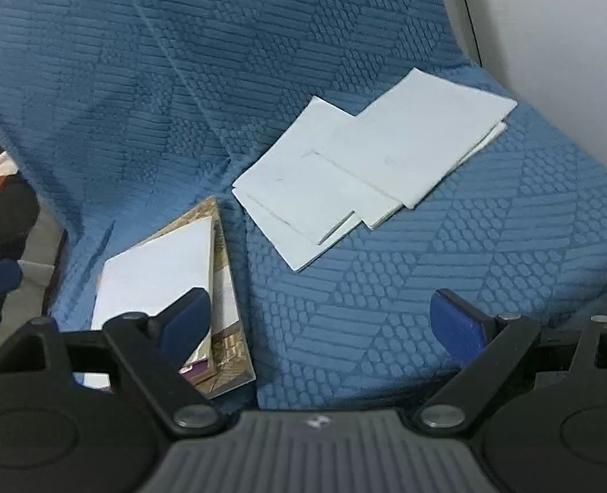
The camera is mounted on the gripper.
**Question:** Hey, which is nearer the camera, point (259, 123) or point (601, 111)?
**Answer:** Point (601, 111)

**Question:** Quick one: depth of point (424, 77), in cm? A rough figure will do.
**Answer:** 54 cm

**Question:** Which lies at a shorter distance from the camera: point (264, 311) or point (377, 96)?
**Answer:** Point (264, 311)

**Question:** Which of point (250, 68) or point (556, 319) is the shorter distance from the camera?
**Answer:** Point (556, 319)

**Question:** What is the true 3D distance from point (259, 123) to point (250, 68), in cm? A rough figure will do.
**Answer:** 8 cm

